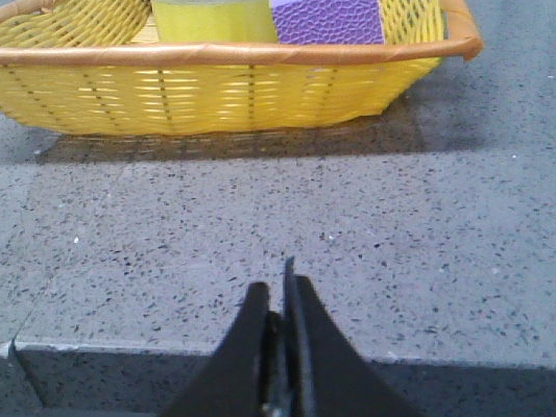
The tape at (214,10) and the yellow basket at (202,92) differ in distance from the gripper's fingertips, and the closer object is the yellow basket.
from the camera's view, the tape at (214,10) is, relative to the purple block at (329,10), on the left.
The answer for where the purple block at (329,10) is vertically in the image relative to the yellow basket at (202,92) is up.
